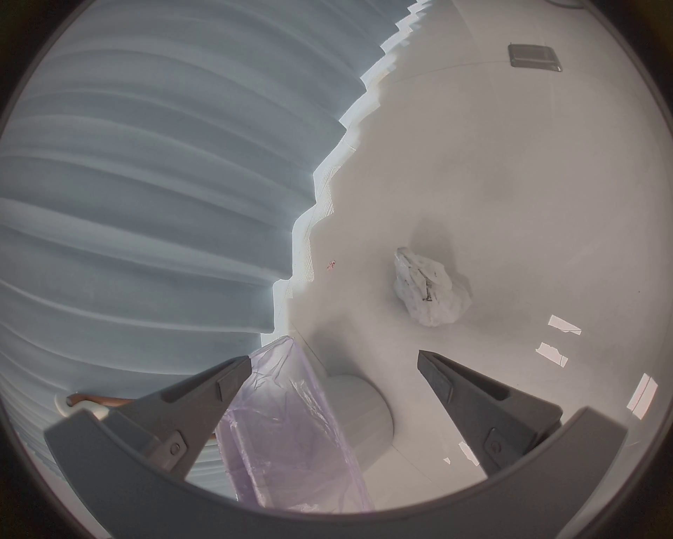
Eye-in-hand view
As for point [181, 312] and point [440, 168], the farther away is point [181, 312].
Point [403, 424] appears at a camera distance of 0.22m.
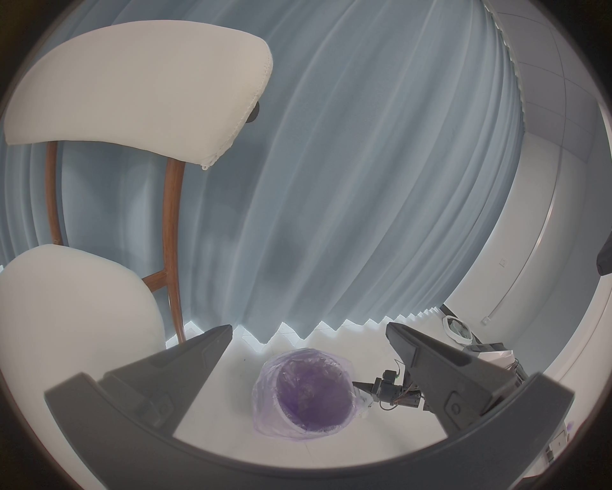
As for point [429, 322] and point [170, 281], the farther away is point [429, 322].
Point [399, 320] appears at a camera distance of 1.15m.
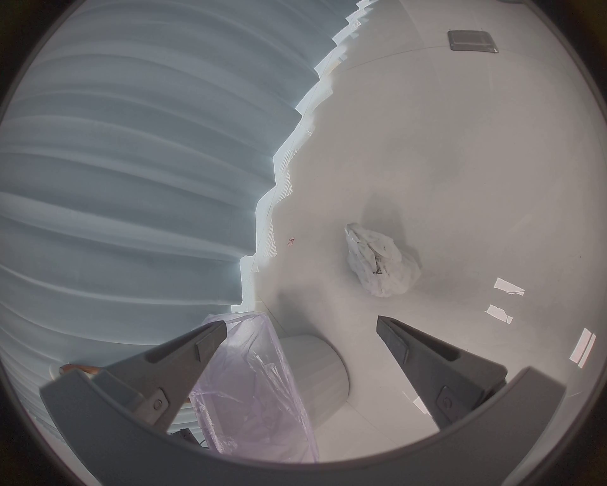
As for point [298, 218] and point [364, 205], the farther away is point [298, 218].
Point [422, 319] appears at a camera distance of 0.18m.
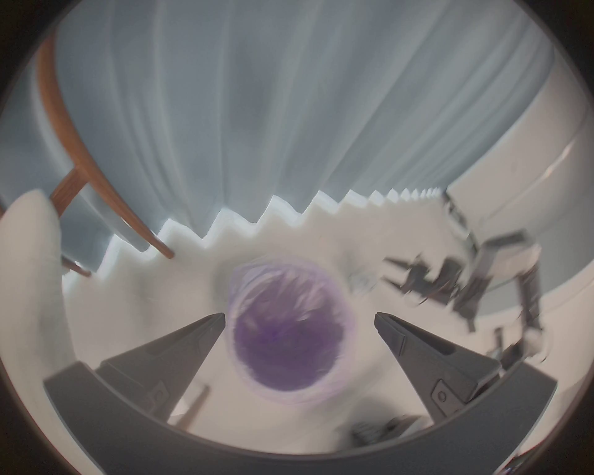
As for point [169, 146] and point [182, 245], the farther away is point [182, 245].
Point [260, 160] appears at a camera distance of 0.31m.
